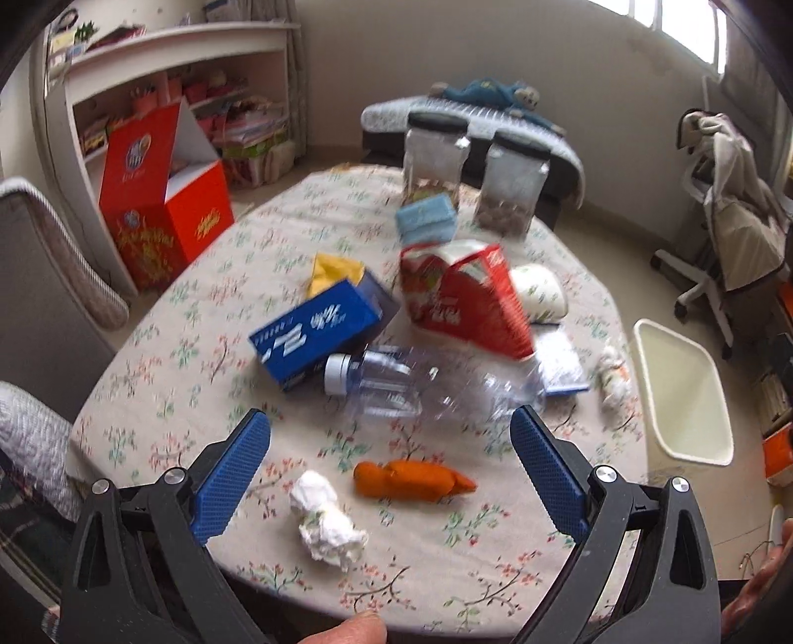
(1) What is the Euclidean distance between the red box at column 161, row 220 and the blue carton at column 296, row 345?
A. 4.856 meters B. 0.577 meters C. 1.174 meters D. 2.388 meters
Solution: B
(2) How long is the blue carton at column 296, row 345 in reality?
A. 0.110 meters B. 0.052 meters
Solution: A
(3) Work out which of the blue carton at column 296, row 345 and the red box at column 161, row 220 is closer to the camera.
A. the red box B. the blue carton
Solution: B
